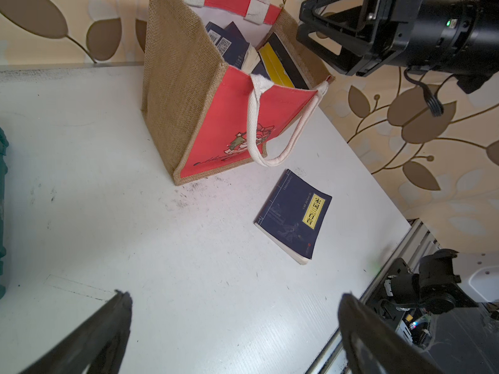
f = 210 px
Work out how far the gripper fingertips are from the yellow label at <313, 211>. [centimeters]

Around 44.4 cm

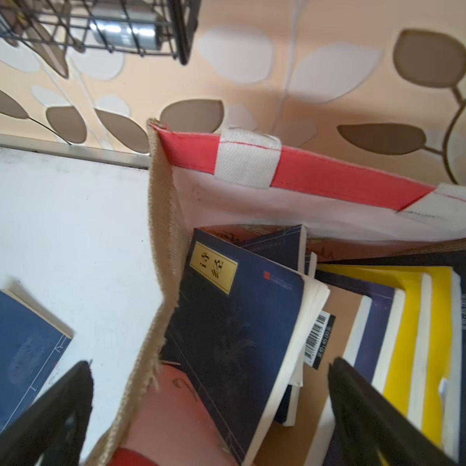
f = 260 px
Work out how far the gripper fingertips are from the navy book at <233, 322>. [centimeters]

Around 16.0 cm

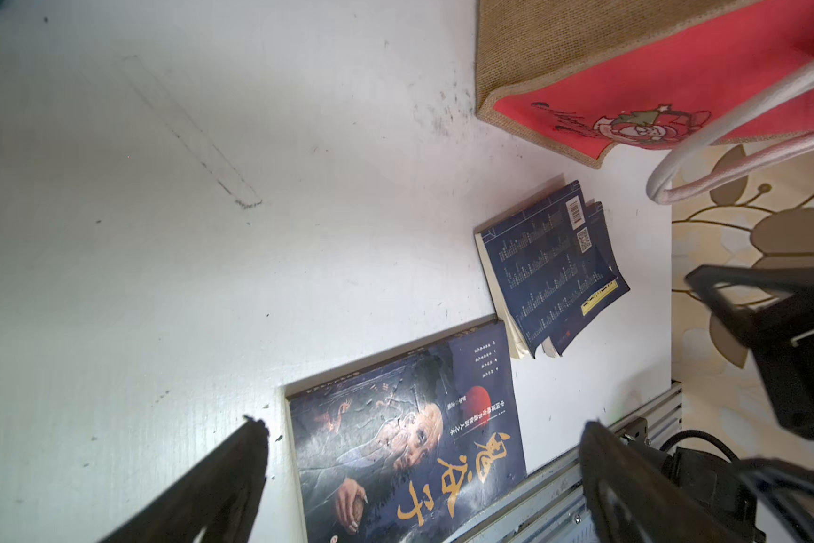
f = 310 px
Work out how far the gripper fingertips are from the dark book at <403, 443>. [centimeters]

Around 17.2 cm

